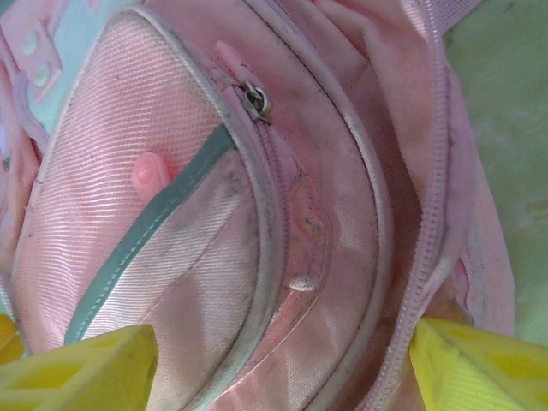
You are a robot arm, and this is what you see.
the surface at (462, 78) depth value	148 millimeters
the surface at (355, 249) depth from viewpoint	115 millimeters
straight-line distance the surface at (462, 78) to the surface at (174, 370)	165 millimeters
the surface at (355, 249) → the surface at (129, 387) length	77 millimeters
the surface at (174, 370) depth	104 millimeters
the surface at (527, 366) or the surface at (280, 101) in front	the surface at (527, 366)
